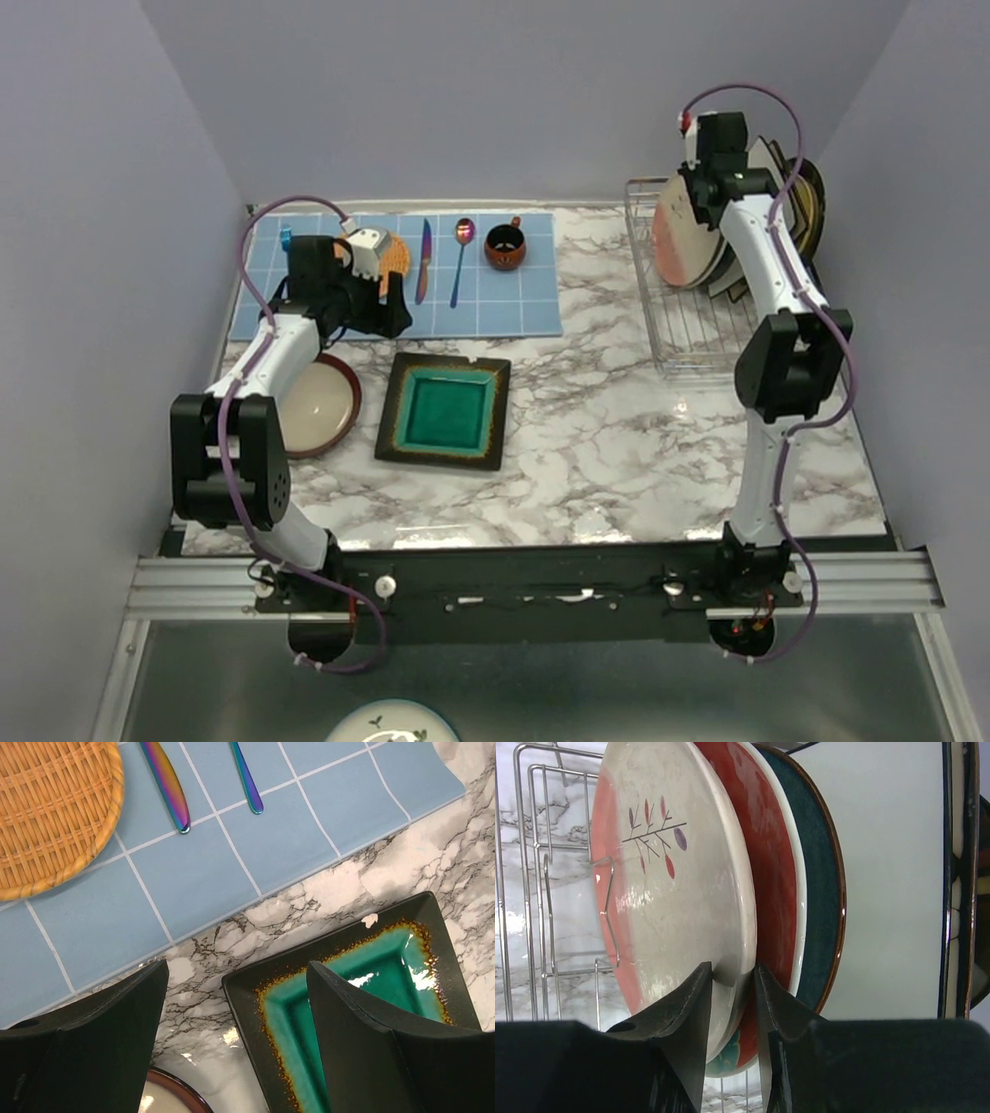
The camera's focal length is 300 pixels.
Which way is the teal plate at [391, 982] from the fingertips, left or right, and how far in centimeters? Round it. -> 14 to the right
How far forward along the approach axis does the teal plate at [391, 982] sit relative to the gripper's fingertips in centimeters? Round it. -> 6
